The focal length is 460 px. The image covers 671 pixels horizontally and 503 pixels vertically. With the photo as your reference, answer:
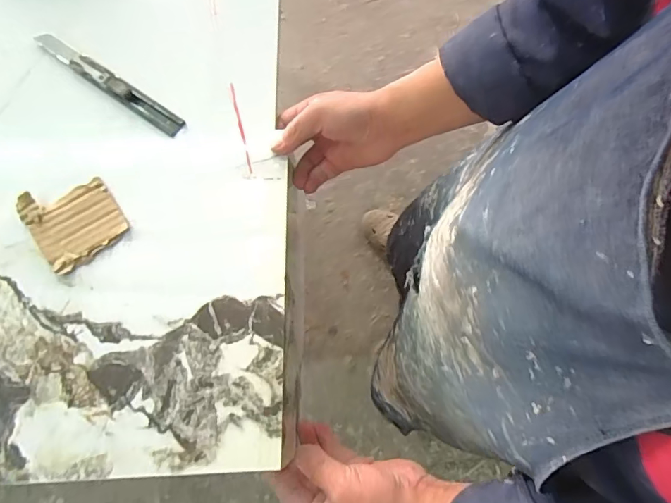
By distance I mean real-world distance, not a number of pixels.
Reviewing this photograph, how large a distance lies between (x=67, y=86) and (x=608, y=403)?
0.548m

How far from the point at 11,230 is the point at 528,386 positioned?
1.528ft

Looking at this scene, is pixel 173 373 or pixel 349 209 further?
pixel 349 209

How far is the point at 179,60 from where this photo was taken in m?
0.504

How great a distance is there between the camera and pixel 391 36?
1.667 meters

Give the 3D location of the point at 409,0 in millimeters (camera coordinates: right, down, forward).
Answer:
(288, -960, 1737)

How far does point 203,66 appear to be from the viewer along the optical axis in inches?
19.85

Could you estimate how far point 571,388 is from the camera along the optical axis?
26.3 centimetres

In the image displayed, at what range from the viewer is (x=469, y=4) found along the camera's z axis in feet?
5.644

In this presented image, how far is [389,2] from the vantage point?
173.5cm

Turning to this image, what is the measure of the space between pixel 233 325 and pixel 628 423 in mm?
307

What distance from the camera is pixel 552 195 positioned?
0.734 ft

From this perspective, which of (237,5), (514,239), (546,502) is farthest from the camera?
(237,5)

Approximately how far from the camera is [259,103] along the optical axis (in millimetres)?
489

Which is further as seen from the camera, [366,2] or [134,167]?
[366,2]

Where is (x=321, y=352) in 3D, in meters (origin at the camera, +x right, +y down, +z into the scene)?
(-0.034, 0.279, 1.276)

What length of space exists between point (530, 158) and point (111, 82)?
0.429 m

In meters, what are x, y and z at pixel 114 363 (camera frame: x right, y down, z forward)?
(-0.185, 0.095, 0.408)

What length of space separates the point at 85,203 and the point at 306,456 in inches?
12.16

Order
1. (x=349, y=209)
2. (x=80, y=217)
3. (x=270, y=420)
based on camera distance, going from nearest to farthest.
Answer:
(x=270, y=420) → (x=80, y=217) → (x=349, y=209)

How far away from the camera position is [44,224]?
17.57 inches

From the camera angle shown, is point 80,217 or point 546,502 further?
point 80,217

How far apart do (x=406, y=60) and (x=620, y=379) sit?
1.583 meters
